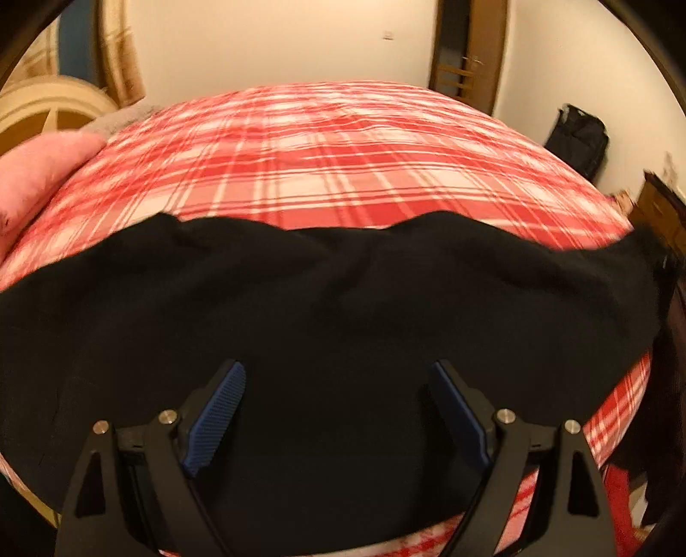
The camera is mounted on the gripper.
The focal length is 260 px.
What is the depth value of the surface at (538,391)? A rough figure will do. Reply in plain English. The camera is 11 cm from the surface at (538,391).
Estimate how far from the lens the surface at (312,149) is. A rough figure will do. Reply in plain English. About 32 cm from the camera.
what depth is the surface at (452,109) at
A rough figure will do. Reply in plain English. That's 65 cm.
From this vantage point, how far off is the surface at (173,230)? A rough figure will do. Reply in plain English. Roughly 14 cm.
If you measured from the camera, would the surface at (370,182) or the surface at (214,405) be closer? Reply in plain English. The surface at (214,405) is closest.
